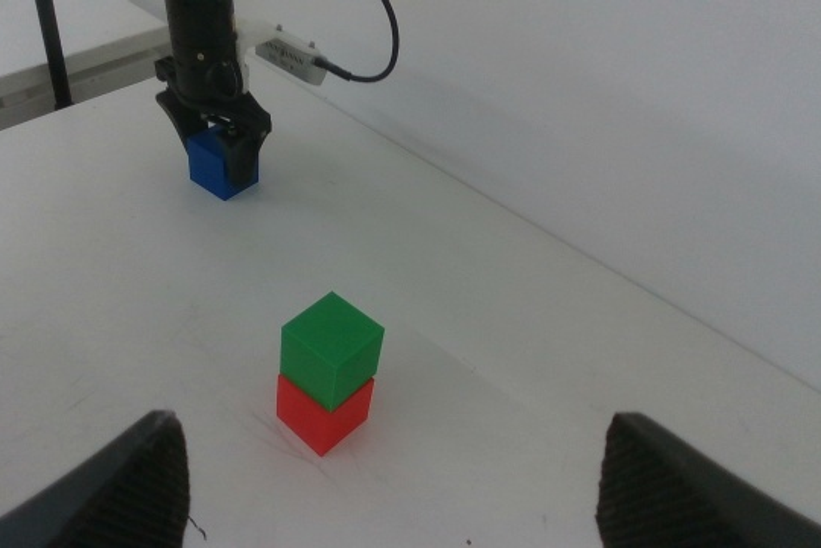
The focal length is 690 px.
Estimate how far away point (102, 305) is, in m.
0.591
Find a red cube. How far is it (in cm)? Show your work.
Location: (320, 425)
Endpoints: (277, 413), (365, 418)
Span in the image = sqrt((365 - 277)^2 + (418 - 413)^2) = 88 px
Real span: about 6.7 cm
Depth = focal length * real span / span in the image = 690 * 6.7 / 88 = 52.5 cm
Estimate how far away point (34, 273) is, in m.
0.605
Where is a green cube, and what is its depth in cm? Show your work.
Location: (333, 335)
Endpoints: (299, 387), (359, 311)
Span in the image = sqrt((359 - 299)^2 + (387 - 311)^2) = 97 px
Real span: about 6.9 cm
Depth = focal length * real span / span in the image = 690 * 6.9 / 97 = 49.1 cm
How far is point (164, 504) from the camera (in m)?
0.104
